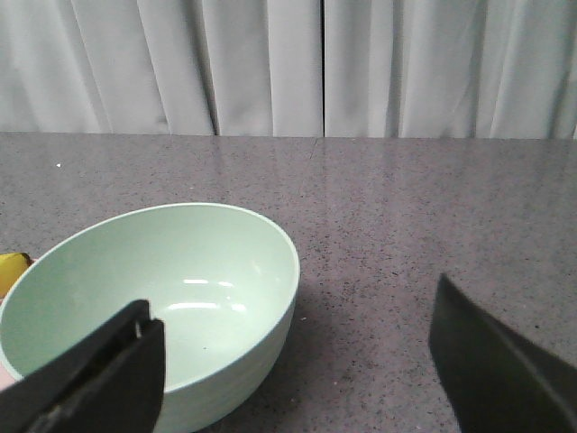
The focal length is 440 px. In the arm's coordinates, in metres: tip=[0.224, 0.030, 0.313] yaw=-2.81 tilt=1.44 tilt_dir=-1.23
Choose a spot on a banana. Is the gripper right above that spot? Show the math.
Banana: at (14, 263)
Spot straight below the gripper: below the picture
Error right in the picture ≈ -0.281 m
Error up in the picture ≈ 0.269 m
Picture right, in the arm's axes = (cos(yaw), sin(yaw)) = (cos(-2.81), sin(-2.81)) = (-0.946, -0.326)
Picture up, in the arm's axes = (-sin(yaw), cos(yaw)) = (0.326, -0.946)
Move = error right · picture right + error up · picture up = -0.281 · (-0.946, -0.326) + 0.269 · (0.326, -0.946) = (0.354, -0.163) m
New position = tip + move = (0.224, 0.030) + (0.354, -0.163) = (0.578, -0.133) m
Length of the move = √(0.354² + (-0.163)²) = 0.390 m
Lined up (within 0.02 m)? 0.390 ≥ 0.02, so no
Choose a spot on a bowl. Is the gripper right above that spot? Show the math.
Bowl: at (213, 266)
Spot straight below the gripper: below the picture
Error right in the picture ≈ -0.083 m
Error up in the picture ≈ 0.244 m
Picture right, in the arm's axes = (cos(yaw), sin(yaw)) = (cos(-2.81), sin(-2.81)) = (-0.946, -0.326)
Picture up, in the arm's axes = (-sin(yaw), cos(yaw)) = (0.326, -0.946)
Move = error right · picture right + error up · picture up = -0.083 · (-0.946, -0.326) + 0.244 · (0.326, -0.946) = (0.158, -0.204) m
New position = tip + move = (0.224, 0.030) + (0.158, -0.204) = (0.382, -0.174) m
Length of the move = √(0.158² + (-0.204)²) = 0.258 m
Lined up (within 0.02 m)? 0.258 ≥ 0.02, so no
